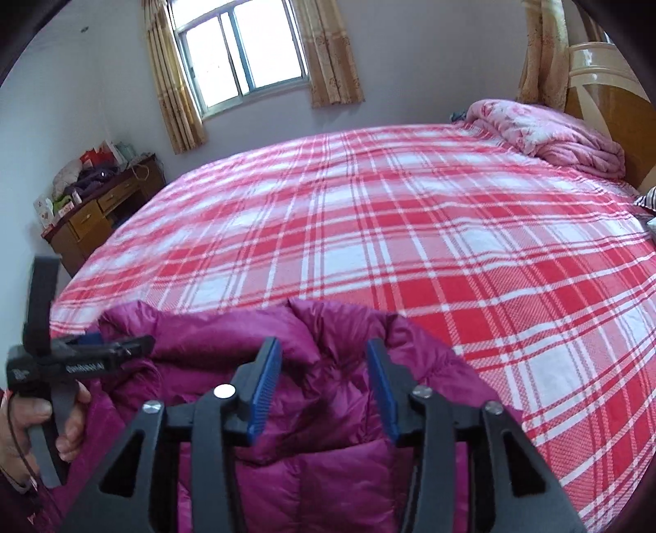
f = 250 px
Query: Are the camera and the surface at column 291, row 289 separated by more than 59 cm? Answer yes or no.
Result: no
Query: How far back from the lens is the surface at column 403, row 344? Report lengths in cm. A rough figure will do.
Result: 15 cm
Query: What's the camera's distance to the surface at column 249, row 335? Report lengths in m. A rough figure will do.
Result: 0.17 m
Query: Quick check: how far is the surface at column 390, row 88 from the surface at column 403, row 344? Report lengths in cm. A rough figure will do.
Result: 192 cm
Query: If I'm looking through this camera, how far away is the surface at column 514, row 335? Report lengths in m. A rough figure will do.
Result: 0.16 m
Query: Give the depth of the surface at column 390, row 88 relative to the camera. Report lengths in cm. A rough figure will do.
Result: 136 cm
